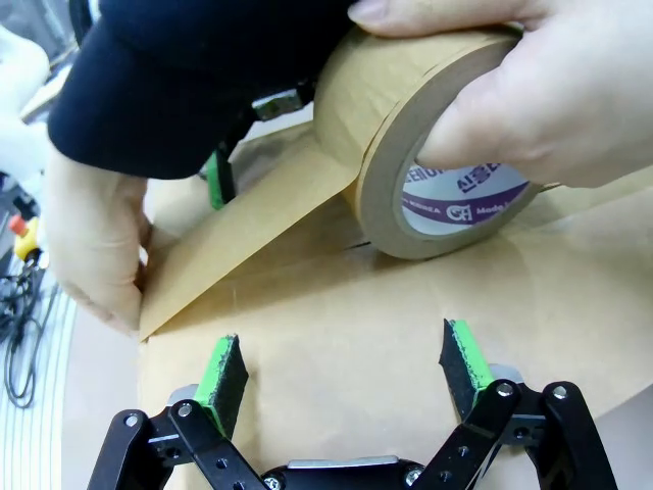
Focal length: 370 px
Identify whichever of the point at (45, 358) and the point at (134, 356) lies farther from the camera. point at (45, 358)
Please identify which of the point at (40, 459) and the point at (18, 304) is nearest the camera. point at (40, 459)
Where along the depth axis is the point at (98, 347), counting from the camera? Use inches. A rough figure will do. 13
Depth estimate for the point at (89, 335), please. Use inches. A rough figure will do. 13
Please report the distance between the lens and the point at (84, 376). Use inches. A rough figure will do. 12
